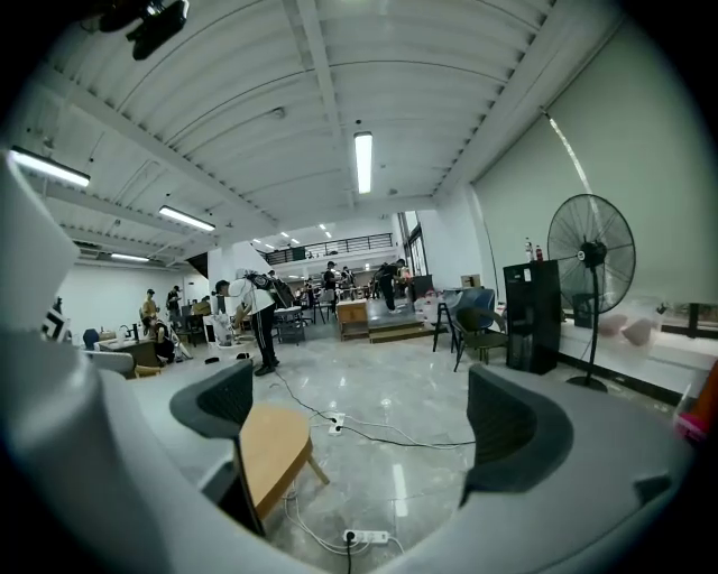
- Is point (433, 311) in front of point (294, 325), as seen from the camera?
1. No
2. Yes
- 2
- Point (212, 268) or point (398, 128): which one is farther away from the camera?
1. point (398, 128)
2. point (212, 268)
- 2
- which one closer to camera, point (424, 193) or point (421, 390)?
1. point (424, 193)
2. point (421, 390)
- 2
